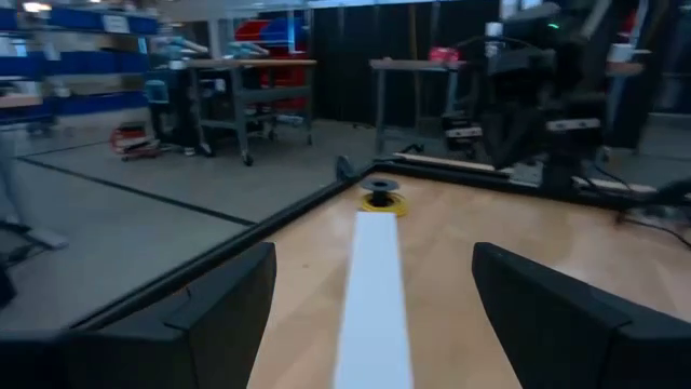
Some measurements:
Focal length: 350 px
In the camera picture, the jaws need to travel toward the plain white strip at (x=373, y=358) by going down.
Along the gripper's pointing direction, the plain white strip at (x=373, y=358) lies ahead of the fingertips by seven centimetres.
